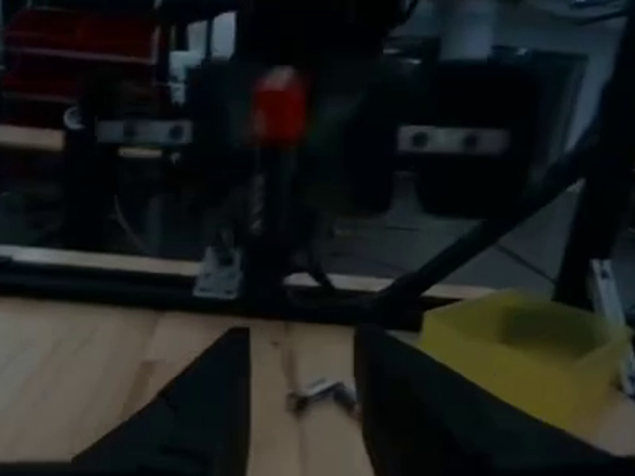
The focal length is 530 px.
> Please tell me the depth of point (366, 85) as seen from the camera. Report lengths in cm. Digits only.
19.5
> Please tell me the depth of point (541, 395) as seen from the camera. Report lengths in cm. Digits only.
47.3
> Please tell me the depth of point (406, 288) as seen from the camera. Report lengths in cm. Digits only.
63.0
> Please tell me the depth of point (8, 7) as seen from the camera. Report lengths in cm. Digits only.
333.8
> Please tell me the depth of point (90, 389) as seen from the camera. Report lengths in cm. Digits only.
41.4
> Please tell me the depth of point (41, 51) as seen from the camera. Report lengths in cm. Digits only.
327.7
